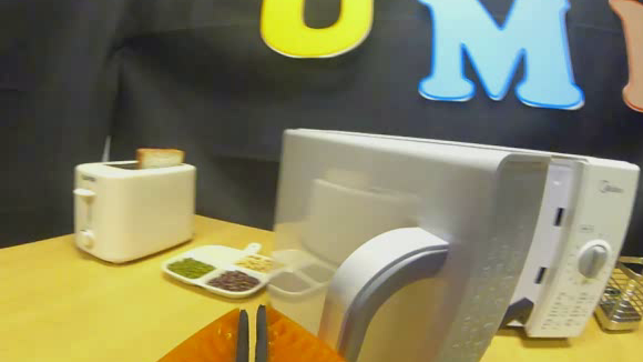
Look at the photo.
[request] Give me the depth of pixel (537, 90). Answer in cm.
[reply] 60.3 cm.
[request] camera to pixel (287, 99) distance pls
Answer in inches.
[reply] 30.5 in.
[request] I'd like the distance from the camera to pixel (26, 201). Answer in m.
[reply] 0.692 m.
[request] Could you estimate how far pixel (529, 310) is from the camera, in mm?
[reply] 352 mm.
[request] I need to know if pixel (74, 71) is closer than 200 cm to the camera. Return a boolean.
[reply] True
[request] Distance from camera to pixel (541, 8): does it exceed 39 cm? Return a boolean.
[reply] True
